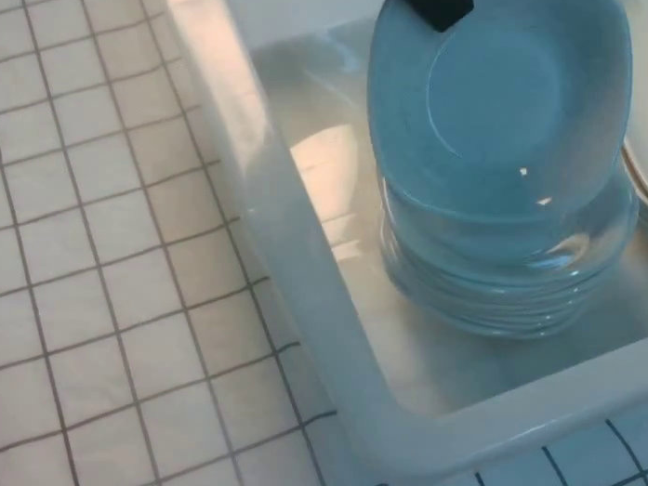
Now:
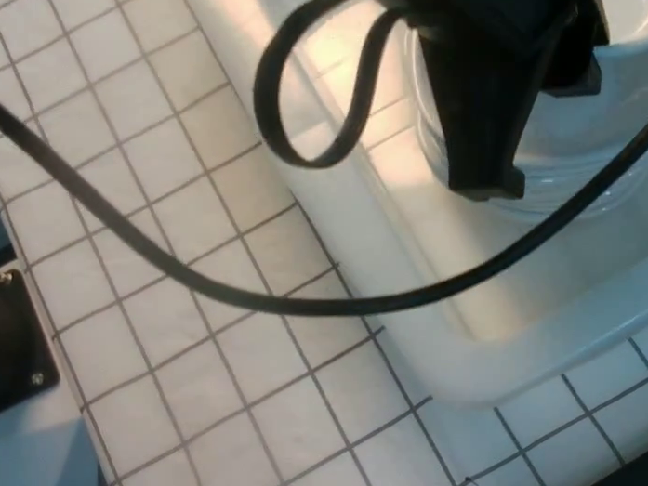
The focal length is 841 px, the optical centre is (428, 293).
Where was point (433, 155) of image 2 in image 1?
[391, 255]
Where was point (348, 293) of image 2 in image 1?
[284, 380]
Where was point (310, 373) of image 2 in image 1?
[231, 455]
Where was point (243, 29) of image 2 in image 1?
[237, 101]
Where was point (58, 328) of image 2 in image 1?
out of view
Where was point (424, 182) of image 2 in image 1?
[375, 287]
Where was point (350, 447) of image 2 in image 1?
out of view
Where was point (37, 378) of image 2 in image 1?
out of view
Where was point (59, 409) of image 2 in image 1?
out of view
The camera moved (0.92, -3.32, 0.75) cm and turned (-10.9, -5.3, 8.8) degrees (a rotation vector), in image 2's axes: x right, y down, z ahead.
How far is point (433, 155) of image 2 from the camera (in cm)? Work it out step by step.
Same point in image 1: (391, 255)
Lens distortion: small
Without the rotation = (391, 255) rotated by (10.9, 5.3, -8.8) degrees = (451, 92)
Parallax in y = 92 - 155 = -63 px
Pixels from centre = 92 - 293 = -201 px
Depth = (focal length · move down - pixels from centre · move ahead) / parallax = (841 · (-3.32) - (-201) · 0.75) / (-63) = (-2792.12 - (-150.75)) / (-63) = -2641.37 / (-63) = 41.9 cm
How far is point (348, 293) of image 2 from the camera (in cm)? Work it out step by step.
Same point in image 1: (284, 380)
Lens distortion: small
Without the rotation = (284, 380) rotated by (10.9, 5.3, -8.8) degrees = (366, 235)
Parallax in y = 235 - 293 = -58 px
Pixels from centre = 235 - 293 = -58 px
Depth = (focal length · move down - pixels from centre · move ahead) / parallax = (841 · (-3.32) - (-58) · 0.75) / (-58) = (-2792.12 - (-43.5)) / (-58) = -2748.62 / (-58) = 47.4 cm
